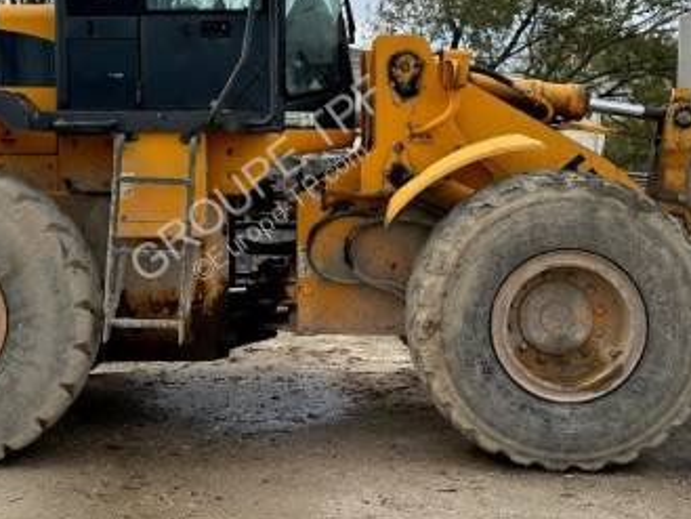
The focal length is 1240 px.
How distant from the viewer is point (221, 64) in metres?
5.70

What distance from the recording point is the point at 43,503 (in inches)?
198

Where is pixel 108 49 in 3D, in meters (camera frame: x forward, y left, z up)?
(5.67, 1.11, 0.98)

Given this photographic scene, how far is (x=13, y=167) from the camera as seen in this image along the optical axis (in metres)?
6.09

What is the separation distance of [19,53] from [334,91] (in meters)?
1.54

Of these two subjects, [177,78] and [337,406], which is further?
[337,406]

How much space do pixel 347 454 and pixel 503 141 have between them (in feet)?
5.36

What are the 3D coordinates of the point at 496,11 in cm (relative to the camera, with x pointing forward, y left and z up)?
(2512, -305, 503)

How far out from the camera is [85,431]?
6.31 m

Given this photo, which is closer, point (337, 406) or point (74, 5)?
point (74, 5)

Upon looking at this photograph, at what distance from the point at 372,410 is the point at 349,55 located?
2.02 metres

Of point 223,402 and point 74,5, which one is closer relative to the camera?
point 74,5

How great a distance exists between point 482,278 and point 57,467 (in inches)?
81.8

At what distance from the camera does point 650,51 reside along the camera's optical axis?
25.7 metres

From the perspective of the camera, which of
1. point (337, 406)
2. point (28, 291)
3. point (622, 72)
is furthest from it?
point (622, 72)

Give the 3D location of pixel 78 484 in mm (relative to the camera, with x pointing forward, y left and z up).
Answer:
(5313, 1145, -960)

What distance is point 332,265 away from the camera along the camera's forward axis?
584cm

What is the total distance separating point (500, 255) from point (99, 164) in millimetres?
2006

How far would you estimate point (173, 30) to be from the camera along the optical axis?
568 centimetres

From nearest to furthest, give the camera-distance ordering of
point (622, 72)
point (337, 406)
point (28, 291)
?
1. point (28, 291)
2. point (337, 406)
3. point (622, 72)

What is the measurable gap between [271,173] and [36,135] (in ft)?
3.93

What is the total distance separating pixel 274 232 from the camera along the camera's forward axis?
601 centimetres

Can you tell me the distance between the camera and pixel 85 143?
19.7ft
